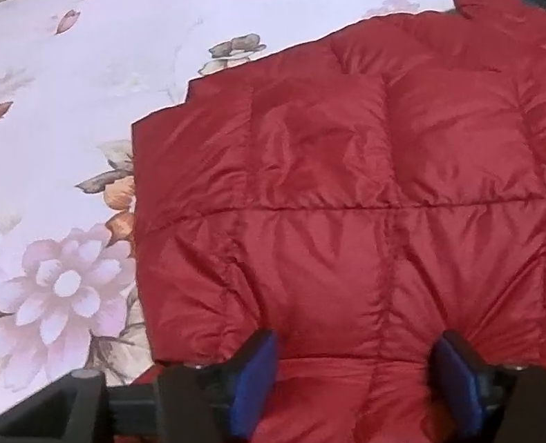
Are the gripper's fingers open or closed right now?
They are open.

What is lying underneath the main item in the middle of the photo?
A pale surface with a floral pattern is under the red quilted item.

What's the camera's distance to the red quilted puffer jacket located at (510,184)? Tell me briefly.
From the lens, the red quilted puffer jacket located at (510,184) is about 0.15m away.

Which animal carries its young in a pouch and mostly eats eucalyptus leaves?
The koala carries its young in a pouch and mostly eats eucalyptus leaves.

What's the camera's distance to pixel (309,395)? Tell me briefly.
Measured from the camera, pixel (309,395) is 0.14m away.

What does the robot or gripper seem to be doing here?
It seems to be handling or folding a red quilted garment.

